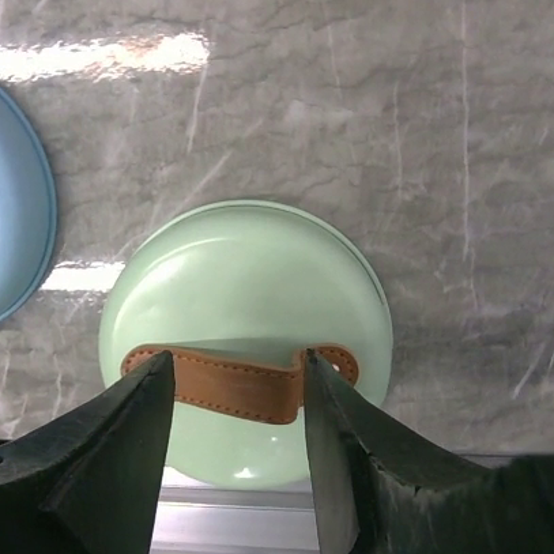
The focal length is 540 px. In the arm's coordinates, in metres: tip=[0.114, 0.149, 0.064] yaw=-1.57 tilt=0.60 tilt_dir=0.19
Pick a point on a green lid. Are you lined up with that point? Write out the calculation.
Green lid: pixel (259, 270)
Going straight down, the gripper lands at: (253, 329)
Offset right in the picture ≈ 0.002 m
Offset up in the picture ≈ 0.020 m
Picture right, in the arm's axes = (cos(yaw), sin(yaw)) = (cos(-1.57), sin(-1.57)) = (0.001, -1.000)
Picture up, in the arm's axes = (-sin(yaw), cos(yaw)) = (1.000, 0.001)
Move = offset right × picture right + offset up × picture up = 0.002 × (0.001, -1.000) + 0.020 × (1.000, 0.001) = (0.020, -0.002) m
Goal = tip + move = (0.114, 0.149) + (0.020, -0.002) = (0.134, 0.147) m
Length of the move = √(0.020² + (-0.002)²) = 0.02010 m
Lined up (within 0.02 m)? 0.02010 ≥ 0.02, so no
